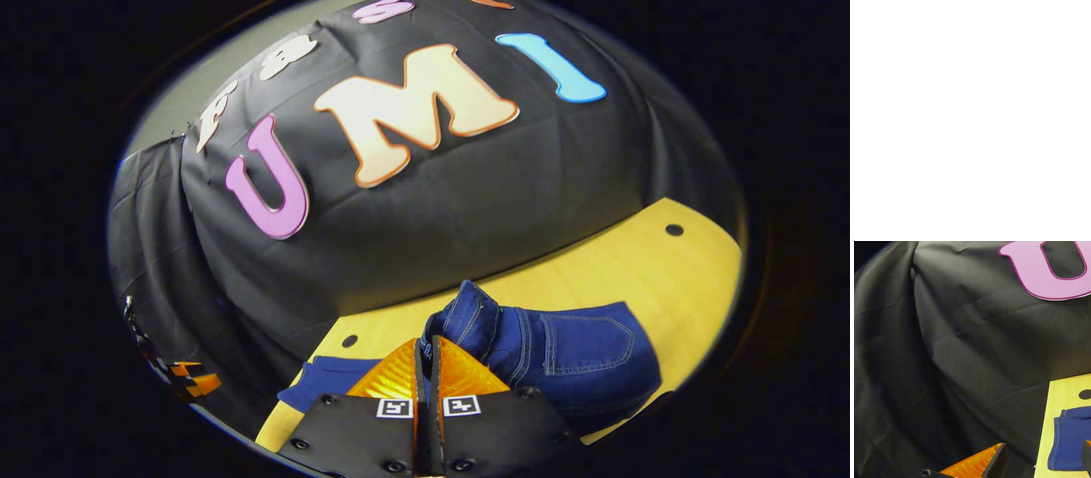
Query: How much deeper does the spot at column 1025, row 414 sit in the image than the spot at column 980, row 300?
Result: 13.8cm
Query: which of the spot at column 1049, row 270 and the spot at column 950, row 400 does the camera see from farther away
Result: The spot at column 950, row 400
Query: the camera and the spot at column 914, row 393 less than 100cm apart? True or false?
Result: True
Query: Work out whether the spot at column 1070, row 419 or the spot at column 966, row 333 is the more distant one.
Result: The spot at column 966, row 333
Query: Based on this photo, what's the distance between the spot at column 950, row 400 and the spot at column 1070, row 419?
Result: 46.6cm
